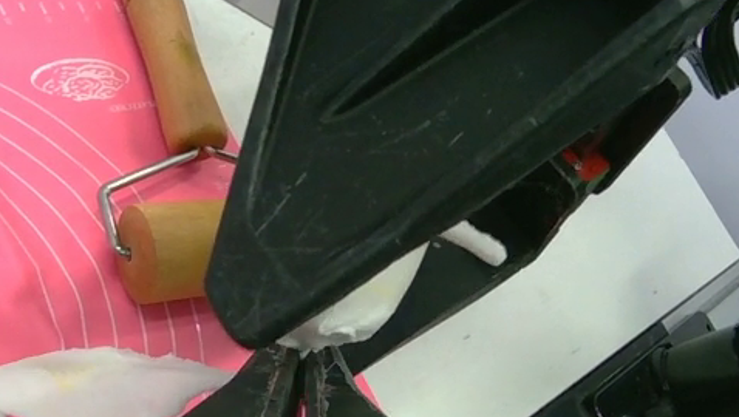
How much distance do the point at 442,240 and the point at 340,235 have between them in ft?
0.301

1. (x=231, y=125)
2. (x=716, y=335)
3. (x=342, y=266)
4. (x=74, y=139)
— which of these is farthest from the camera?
(x=716, y=335)

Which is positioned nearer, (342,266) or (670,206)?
(342,266)

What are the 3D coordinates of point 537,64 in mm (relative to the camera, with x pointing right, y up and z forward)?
(24, 21, 101)

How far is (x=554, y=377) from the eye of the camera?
0.412 m

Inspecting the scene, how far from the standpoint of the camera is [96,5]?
0.336 meters

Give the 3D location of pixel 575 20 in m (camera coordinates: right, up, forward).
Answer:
(0.030, 0.027, 0.102)

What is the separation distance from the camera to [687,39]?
9.9cm

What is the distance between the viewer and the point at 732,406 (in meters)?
0.425

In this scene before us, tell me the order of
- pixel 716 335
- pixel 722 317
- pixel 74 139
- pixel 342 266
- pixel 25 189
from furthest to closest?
pixel 722 317 → pixel 716 335 → pixel 74 139 → pixel 25 189 → pixel 342 266

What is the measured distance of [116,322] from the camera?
0.263 metres

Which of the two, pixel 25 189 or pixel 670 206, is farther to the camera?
pixel 670 206

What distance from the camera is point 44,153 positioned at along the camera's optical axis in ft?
0.918

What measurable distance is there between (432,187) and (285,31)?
34 mm

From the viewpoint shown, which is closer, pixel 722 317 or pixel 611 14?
pixel 611 14

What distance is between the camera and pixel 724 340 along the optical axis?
0.432 m

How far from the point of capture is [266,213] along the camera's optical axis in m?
0.098

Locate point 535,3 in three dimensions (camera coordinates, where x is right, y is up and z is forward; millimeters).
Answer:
(25, 30, 105)

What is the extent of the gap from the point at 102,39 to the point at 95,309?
143mm

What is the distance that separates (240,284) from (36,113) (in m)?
0.237

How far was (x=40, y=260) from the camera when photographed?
256mm

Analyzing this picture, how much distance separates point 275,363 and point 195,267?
151 mm

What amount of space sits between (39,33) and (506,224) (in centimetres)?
24.1
